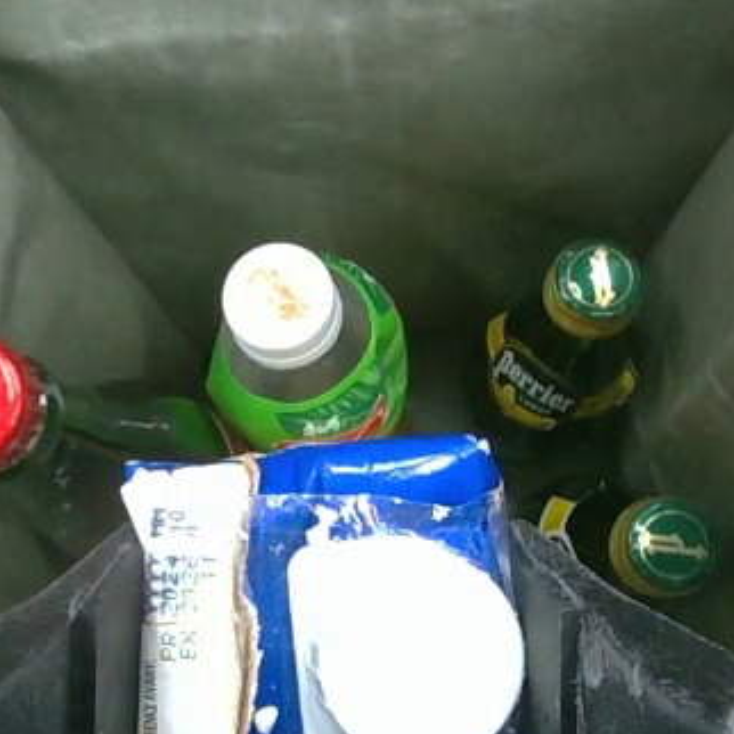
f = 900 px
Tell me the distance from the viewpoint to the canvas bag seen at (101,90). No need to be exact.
24cm
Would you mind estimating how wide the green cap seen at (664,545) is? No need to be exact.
3cm
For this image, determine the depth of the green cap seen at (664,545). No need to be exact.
25cm
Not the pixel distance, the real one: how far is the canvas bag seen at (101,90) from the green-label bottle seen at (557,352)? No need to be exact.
16cm
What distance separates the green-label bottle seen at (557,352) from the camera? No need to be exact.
30cm
